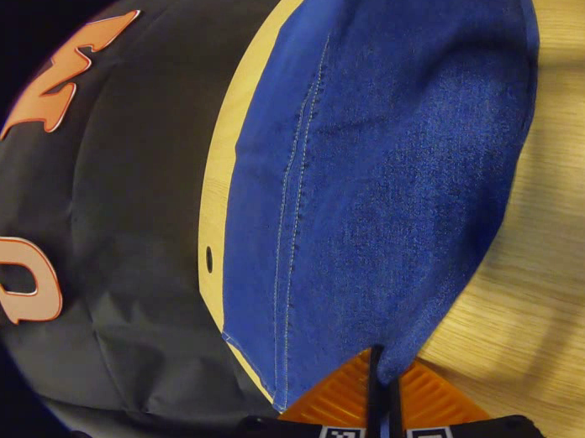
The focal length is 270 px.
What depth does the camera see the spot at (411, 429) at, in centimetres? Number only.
5
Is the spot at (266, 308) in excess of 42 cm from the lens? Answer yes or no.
no
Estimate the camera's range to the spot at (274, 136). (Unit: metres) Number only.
0.26
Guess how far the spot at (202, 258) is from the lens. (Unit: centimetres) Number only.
61
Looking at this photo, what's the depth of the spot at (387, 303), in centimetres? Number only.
13
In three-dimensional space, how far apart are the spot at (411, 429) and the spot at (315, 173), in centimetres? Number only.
18
